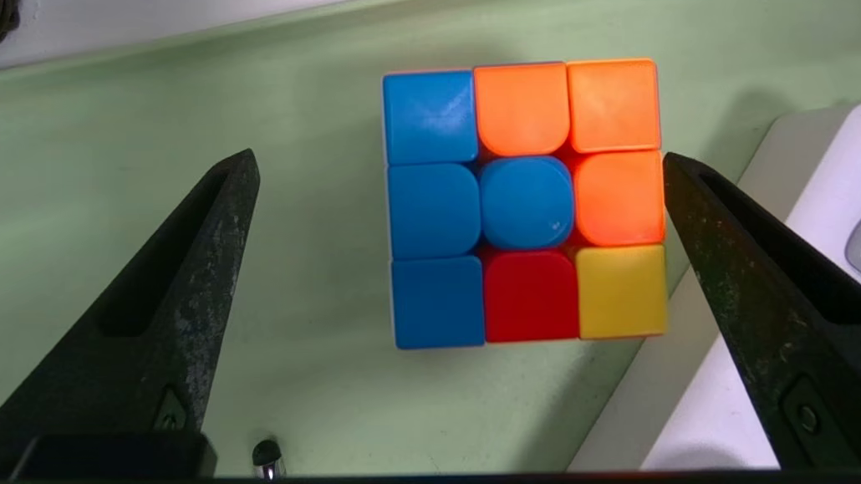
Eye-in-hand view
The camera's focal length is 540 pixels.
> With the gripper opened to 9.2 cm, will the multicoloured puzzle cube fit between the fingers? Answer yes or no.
yes
